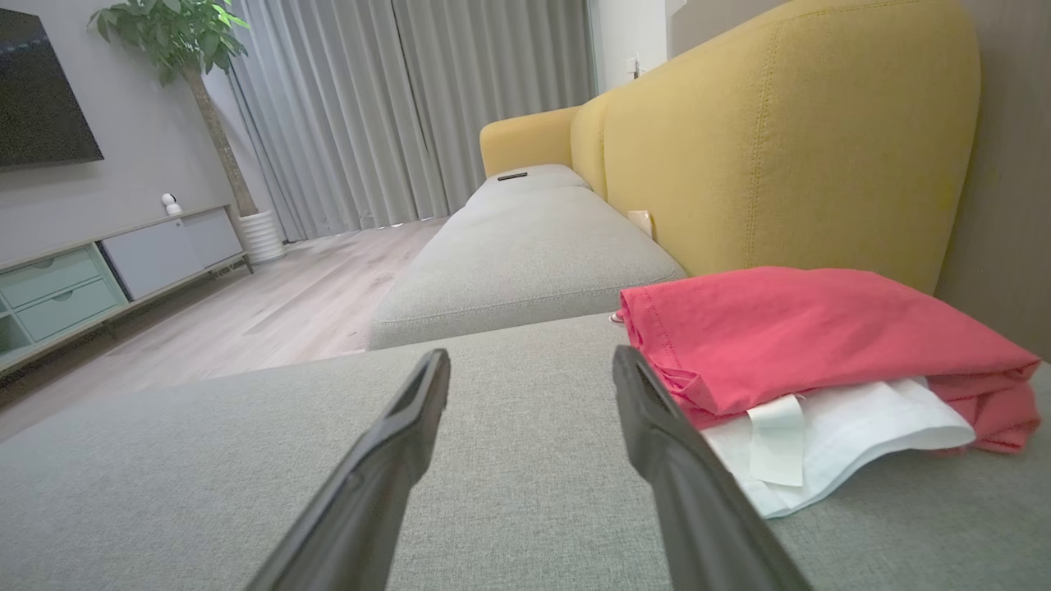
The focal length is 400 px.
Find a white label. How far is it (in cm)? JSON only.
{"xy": [778, 421], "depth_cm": 21.5}
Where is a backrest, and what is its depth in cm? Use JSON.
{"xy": [786, 146], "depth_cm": 48.3}
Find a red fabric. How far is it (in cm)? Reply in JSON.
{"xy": [753, 335], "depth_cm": 25.9}
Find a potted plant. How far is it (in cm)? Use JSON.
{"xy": [176, 29], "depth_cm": 241.3}
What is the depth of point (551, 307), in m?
0.63
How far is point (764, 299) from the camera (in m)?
0.26
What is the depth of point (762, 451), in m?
0.22
